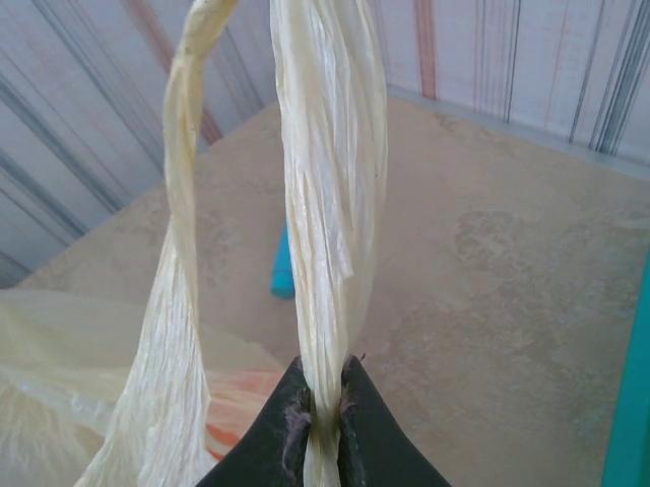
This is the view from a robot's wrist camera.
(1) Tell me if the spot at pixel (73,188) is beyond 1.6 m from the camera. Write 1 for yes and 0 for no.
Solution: 0
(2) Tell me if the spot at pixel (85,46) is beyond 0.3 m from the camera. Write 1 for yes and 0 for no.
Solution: 1
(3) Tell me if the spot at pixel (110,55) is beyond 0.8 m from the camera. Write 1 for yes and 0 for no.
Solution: 0
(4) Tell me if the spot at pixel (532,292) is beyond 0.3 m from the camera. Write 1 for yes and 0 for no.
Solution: 1
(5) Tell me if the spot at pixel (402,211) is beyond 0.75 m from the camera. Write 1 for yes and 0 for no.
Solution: 0
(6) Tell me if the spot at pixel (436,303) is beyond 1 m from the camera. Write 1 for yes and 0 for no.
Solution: 0
